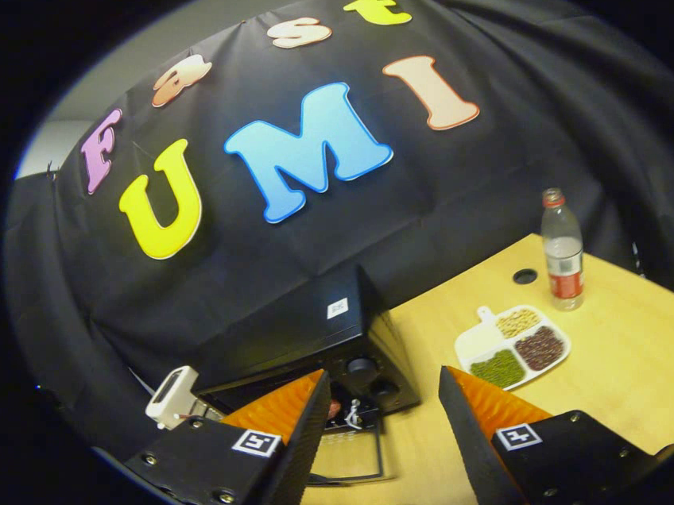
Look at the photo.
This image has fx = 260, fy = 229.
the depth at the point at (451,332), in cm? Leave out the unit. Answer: 40.4
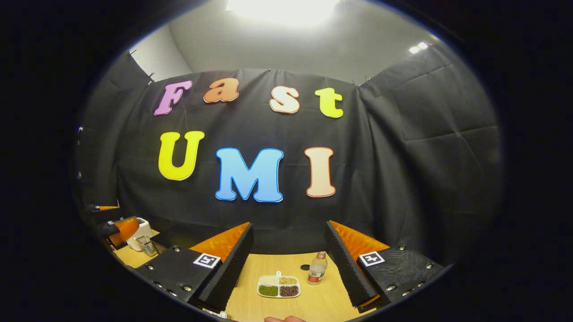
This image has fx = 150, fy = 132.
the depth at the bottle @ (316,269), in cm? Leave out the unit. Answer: 34.0
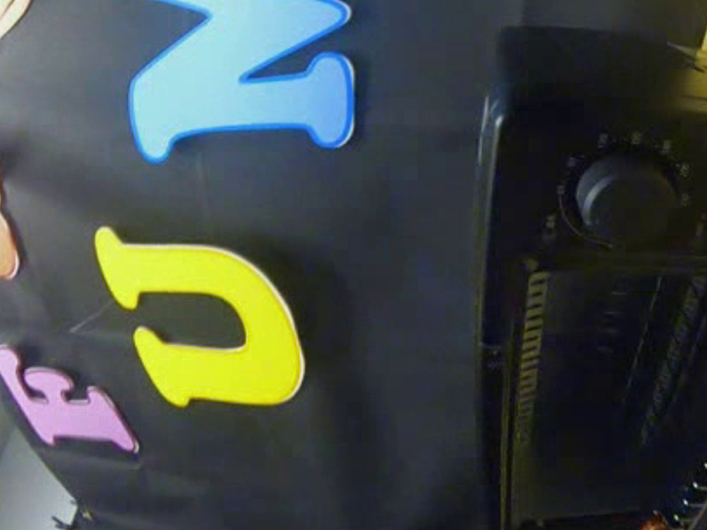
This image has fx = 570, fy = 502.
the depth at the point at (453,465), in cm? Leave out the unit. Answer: 73.3
